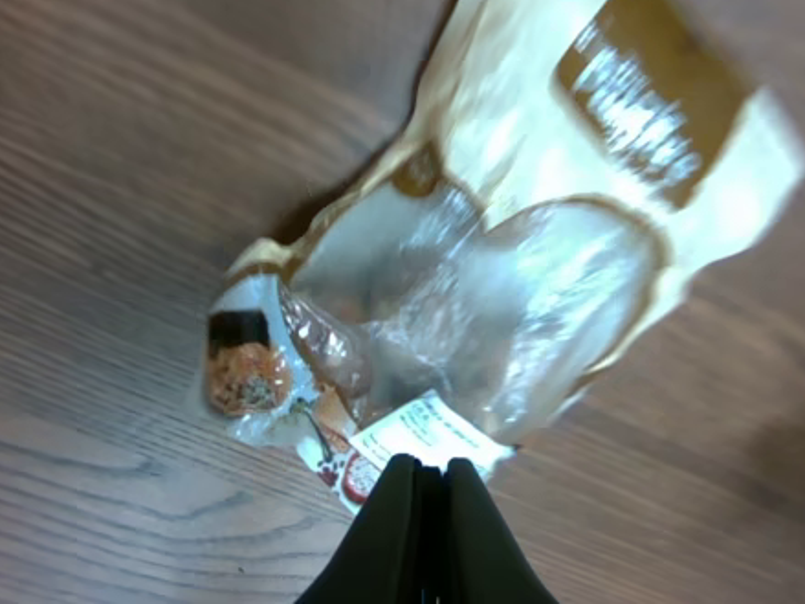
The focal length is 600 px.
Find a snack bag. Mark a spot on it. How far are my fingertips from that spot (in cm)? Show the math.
Where the fingertips would meet: at (425, 486), depth ≈ 9.5 cm
Snack bag: at (595, 164), depth ≈ 20.0 cm
Ahead = object depth − fingertip depth = 20.0 − 9.5 = 10.5 cm
Right of the fingertips ≈ 5.6 cm
Down from the fingertips ≈ -7.1 cm
Distance = √(ahead² + right² + down²) = √(10.5² + 5.6² + (-7.1)²) = 13.9 cm
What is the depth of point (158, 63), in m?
0.205
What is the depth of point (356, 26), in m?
0.211
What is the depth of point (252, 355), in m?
0.199
